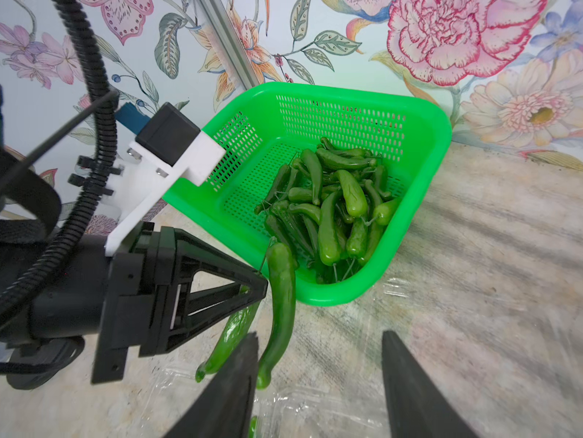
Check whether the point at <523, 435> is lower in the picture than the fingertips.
Yes.
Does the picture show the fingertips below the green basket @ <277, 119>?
Yes.
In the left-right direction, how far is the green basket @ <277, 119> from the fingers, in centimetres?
Best guess: 8 cm left.
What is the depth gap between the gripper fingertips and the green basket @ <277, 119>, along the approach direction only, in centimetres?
43 cm from the fingertips.
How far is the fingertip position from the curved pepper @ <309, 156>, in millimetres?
The fingertips are 277 mm from the curved pepper @ <309, 156>.
